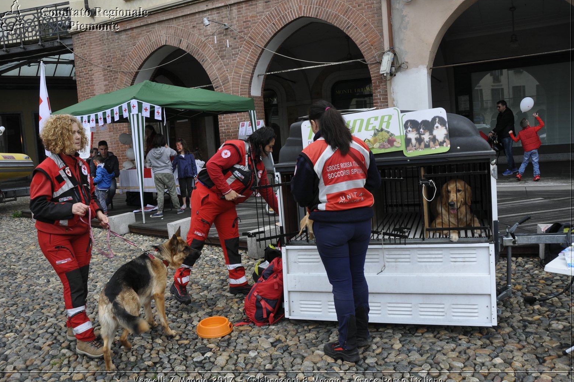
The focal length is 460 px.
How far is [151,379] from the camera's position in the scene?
347 centimetres

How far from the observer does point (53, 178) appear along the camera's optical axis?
12.0ft

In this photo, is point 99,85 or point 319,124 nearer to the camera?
point 319,124

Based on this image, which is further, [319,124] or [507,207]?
[507,207]

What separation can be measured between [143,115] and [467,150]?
6.98m

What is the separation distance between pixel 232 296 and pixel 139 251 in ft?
10.5

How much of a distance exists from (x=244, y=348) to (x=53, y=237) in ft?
5.91

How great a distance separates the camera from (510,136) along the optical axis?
38.8 feet

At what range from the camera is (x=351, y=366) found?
135 inches

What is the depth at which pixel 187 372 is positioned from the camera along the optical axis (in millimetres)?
3550

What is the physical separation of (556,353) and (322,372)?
173 centimetres

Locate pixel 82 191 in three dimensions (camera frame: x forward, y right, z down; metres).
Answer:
(3.90, -1.75, 0.00)

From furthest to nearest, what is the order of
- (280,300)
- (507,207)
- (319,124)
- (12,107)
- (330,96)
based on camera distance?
1. (12,107)
2. (330,96)
3. (507,207)
4. (280,300)
5. (319,124)

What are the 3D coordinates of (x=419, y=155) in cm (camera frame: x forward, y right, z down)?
(385, 112, -30)

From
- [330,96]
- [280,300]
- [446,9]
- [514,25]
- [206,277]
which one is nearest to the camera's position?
[280,300]

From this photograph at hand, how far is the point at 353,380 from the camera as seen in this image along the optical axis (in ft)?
10.6

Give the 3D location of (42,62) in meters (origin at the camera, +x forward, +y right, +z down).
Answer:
(12.02, -6.43, -3.37)

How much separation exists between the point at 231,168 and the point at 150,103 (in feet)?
16.4

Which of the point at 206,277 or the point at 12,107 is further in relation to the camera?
the point at 12,107

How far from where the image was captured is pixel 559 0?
1237 cm

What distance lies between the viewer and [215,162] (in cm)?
465

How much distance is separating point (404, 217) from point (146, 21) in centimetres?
1187

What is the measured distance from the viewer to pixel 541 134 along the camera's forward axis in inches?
572
